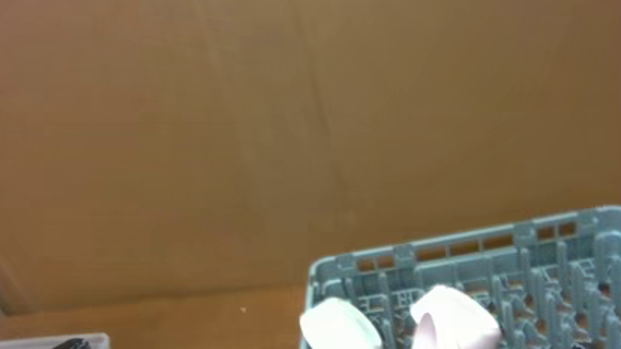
The cardboard wall at x=303, y=86 lies at roughly 75.4 cm from the camera.
Along the camera's viewing axis, the spot at pixel x=425, y=184 is 79.1 cm out.
The distance between the lens and the spot at pixel x=600, y=298 is 64.9 cm.
